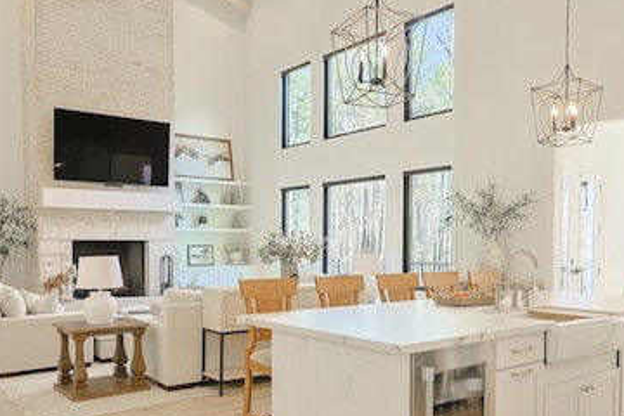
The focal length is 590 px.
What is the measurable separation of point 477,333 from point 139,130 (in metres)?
8.01

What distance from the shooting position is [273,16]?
11340 mm

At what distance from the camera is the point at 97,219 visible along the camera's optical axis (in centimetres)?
912

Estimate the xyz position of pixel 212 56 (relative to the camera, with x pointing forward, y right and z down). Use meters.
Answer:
(11.57, -1.91, -2.85)

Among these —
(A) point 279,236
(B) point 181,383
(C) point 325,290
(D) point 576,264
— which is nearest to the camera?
(C) point 325,290

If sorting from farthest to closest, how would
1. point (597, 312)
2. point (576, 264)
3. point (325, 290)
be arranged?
point (576, 264) > point (325, 290) > point (597, 312)

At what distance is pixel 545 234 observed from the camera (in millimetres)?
7163

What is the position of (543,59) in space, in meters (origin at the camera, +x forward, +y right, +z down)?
(7.21, 2.66, -1.69)

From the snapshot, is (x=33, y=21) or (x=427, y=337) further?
(x=33, y=21)

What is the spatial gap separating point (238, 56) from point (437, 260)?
19.6ft

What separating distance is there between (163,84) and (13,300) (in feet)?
17.9

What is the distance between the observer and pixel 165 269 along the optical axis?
974 centimetres

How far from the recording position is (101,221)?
916cm

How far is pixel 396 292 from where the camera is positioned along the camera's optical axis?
4367mm

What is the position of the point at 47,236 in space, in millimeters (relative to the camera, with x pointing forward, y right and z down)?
(8597, -3894, 429)

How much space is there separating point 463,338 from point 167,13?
9072mm

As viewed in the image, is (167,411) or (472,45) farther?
(472,45)

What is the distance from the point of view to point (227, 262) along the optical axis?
444 inches

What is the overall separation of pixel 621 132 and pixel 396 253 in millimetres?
3588

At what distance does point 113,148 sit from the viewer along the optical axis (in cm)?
926

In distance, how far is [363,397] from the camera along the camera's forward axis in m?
2.48

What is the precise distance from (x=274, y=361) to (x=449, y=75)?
6421 mm

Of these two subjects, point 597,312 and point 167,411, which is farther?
point 167,411
